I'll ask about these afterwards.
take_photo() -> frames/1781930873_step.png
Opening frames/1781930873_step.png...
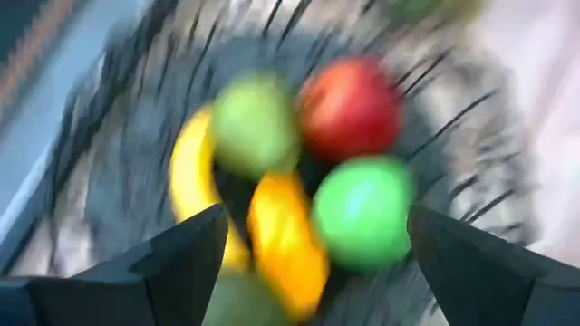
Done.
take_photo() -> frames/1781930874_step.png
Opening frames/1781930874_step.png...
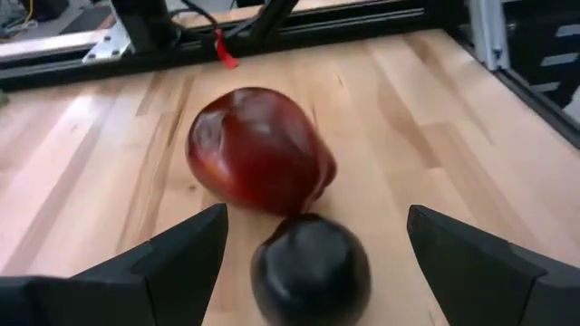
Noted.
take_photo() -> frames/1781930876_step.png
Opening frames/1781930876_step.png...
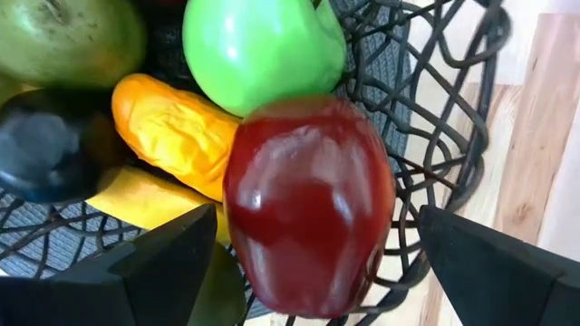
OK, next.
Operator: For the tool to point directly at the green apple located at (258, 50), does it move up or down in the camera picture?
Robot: up
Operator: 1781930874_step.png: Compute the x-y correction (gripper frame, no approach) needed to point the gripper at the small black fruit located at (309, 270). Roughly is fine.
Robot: left: 3 millimeters, then down: 30 millimeters
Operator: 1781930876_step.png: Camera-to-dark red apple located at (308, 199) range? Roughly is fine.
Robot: 101 millimeters
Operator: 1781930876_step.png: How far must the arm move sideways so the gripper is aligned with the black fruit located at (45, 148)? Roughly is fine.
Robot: left: 124 millimeters
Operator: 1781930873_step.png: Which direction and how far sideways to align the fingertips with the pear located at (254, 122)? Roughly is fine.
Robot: left: 38 millimeters
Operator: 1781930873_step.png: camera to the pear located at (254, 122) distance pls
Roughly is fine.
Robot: 207 millimeters
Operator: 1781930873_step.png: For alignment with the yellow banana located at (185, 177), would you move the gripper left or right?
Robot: left
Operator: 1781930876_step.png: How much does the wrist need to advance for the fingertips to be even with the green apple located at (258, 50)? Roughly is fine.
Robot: 30 millimeters
